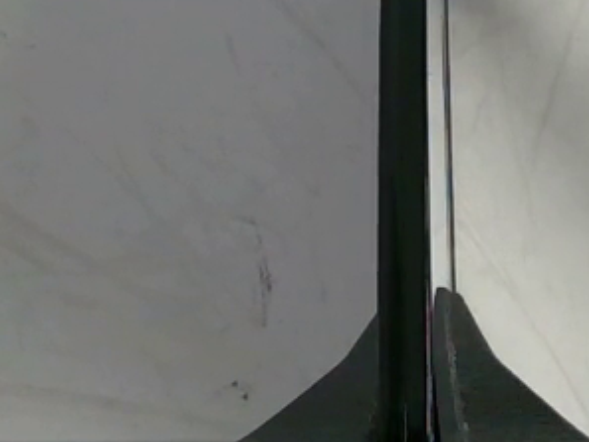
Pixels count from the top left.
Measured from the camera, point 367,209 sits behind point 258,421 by 5 cm.
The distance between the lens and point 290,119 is 36 cm.
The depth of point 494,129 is 43 cm.
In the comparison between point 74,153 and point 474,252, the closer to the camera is point 74,153.
